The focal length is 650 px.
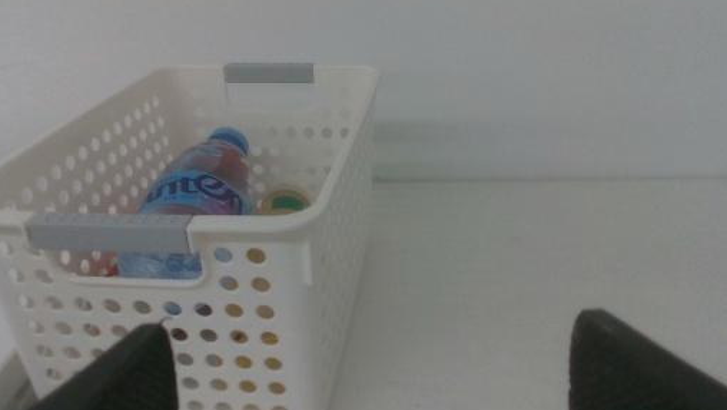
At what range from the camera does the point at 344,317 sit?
0.408 metres

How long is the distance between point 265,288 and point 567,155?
425 millimetres

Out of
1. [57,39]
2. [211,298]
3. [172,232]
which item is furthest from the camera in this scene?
[57,39]

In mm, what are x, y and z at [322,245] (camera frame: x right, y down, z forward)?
(-18, 18, 284)

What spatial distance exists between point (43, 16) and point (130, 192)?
0.787 ft

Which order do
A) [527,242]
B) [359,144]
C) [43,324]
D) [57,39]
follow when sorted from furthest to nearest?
[57,39] > [527,242] > [359,144] > [43,324]

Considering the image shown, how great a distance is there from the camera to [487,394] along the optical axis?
0.373 metres

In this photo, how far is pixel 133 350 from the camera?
0.101 meters

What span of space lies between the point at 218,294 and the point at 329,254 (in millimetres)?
56

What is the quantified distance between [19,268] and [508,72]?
0.440 metres

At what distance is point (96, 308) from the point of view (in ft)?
0.978

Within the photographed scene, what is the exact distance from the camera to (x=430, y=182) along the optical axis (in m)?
0.636

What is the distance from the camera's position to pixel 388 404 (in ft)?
1.212

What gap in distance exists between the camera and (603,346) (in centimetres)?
10.5

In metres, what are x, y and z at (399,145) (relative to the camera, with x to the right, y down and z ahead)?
(0.036, -0.058, 0.630)

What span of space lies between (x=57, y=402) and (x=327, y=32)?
0.523 m

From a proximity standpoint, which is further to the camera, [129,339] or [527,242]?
[527,242]

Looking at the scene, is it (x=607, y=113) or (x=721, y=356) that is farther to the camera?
(x=607, y=113)

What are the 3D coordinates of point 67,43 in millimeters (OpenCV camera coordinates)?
(-271, -148, 595)

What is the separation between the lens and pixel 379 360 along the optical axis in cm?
40.4

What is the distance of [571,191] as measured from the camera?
0.605 metres

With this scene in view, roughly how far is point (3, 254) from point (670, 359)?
0.275m

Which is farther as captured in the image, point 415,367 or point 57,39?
point 57,39
